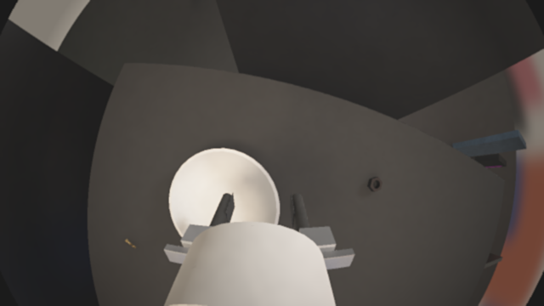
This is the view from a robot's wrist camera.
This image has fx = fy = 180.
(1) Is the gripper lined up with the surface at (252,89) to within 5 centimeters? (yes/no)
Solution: No
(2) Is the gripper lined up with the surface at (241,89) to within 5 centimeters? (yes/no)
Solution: No
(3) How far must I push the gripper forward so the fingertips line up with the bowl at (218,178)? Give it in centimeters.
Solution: 4.2 centimeters
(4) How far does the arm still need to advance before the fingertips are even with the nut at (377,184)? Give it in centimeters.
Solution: 4.1 centimeters
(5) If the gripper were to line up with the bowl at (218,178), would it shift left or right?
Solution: Left
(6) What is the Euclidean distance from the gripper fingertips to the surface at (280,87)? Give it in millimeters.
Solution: 135 millimeters
